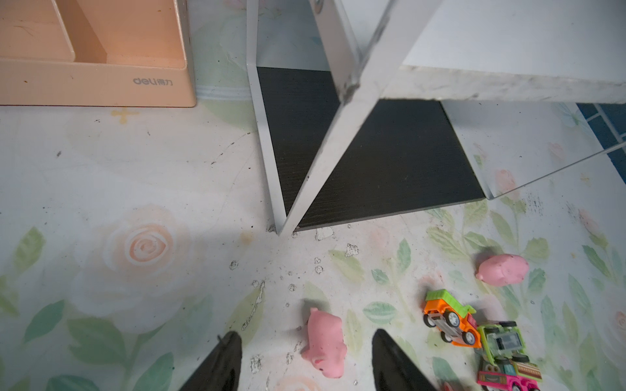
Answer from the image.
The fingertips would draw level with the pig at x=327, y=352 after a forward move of 4 cm.
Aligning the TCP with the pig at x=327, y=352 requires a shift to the right.
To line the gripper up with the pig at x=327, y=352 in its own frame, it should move 2 cm to the right and 8 cm down.
